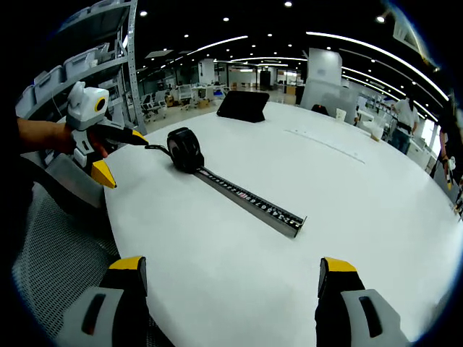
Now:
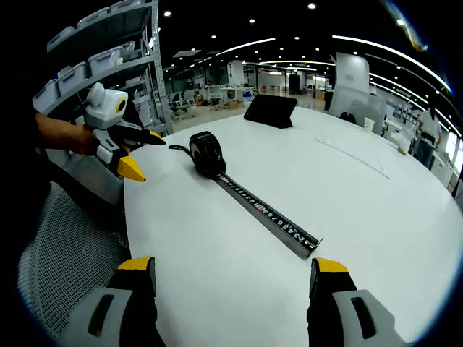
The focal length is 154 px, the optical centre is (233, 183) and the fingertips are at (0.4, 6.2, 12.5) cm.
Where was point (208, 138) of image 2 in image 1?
[186, 133]
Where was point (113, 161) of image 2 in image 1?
[88, 166]
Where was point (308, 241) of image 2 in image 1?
[294, 220]
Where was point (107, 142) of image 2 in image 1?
[83, 144]
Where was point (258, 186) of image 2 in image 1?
[239, 177]
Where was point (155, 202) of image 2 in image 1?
[137, 201]
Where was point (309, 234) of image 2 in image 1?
[294, 215]
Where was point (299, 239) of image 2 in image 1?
[285, 220]
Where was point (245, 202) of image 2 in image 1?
[227, 192]
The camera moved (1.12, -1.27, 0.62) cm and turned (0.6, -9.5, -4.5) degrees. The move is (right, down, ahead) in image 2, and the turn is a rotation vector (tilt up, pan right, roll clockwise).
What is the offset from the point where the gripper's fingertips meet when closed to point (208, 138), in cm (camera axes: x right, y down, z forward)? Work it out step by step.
In image 1: (186, 133)
Lens distortion: small
With the camera's turn undone = (186, 133) rotated by (-0.6, 9.5, 4.5) degrees = (217, 134)
Shift in x = 217 - 208 = 9 px, too small to triangulate
Depth by eye: about 28.9 cm
Right of the camera: about -4.8 cm
Down from the camera: about -8.9 cm
Offset = (right, down, depth) - fingertips = (-4.8, -8.9, 28.9) - (0.4, 6.2, 12.5) = (-5.2, -15.1, 16.4) cm
Between the fingers? no
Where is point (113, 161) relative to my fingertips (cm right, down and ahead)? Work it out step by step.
In image 1: (88, 166)
Lens distortion: too large to triangulate
Depth by eye: about 17.4 cm
Right of the camera: about -17.5 cm
Down from the camera: about -3.3 cm
Offset = (right, down, depth) - fingertips = (-17.5, -3.3, 17.4) - (0.4, 6.2, 12.5) = (-17.9, -9.5, 4.9) cm
Between the fingers? no
